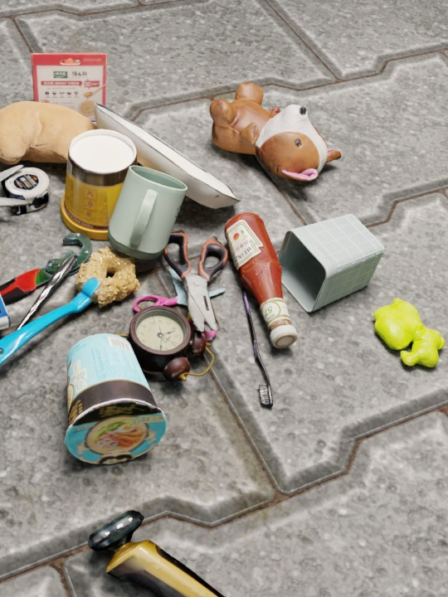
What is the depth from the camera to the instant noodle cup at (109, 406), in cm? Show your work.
Edge pixels: (113, 333), (113, 464)
Actual size across the line of sight ≈ 14.8 cm
Apparent size = 464 − 333 = 131 px
Focal length ≈ 760 px
Depth = focal length × actual size ÷ apparent size = 760 × 14.8 ÷ 131 = 85.9 cm
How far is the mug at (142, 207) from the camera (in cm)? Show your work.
Edge pixels: (160, 171), (130, 257)
Actual size across the line of sight ≈ 11.9 cm
Apparent size = √((160 − 130)² + (257 − 171)²) = 91 px
Depth = focal length × actual size ÷ apparent size = 760 × 11.9 ÷ 91 = 99.4 cm
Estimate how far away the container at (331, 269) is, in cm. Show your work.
Edge pixels: (283, 286), (379, 241)
Actual size across the line of sight ≈ 14.5 cm
Apparent size = √((379 − 283)² + (286 − 241)²) = 106 px
Depth = focal length × actual size ÷ apparent size = 760 × 14.5 ÷ 106 = 104.0 cm
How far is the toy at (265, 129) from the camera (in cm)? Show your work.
Edge pixels: (213, 99), (335, 159)
Actual size across the line of sight ≈ 21.2 cm
Apparent size = √((335 − 213)² + (159 − 99)²) = 136 px
Depth = focal length × actual size ÷ apparent size = 760 × 21.2 ÷ 136 = 118.5 cm
